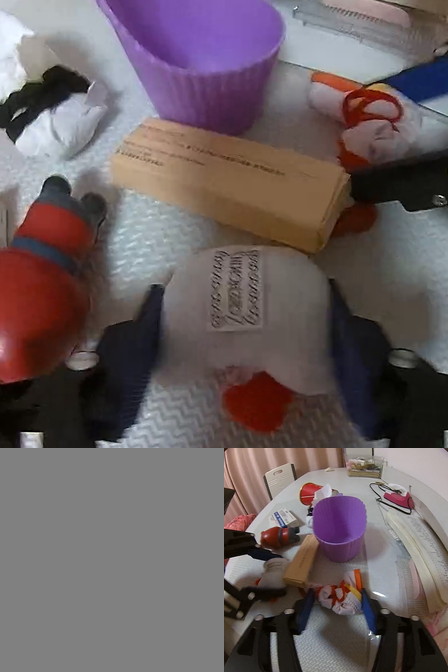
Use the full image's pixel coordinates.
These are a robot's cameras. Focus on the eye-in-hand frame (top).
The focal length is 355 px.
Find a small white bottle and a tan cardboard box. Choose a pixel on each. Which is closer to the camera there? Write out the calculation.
Small white bottle: pixel (251, 308), depth ~ 9.3 cm
Tan cardboard box: pixel (232, 183), depth ~ 12.1 cm
Compare the depths: 9.3 < 12.1
Closer to the camera: small white bottle
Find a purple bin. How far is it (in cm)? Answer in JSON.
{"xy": [197, 45], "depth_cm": 15.4}
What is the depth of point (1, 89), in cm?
12.4
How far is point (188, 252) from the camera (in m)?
0.13
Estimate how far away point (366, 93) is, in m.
0.14
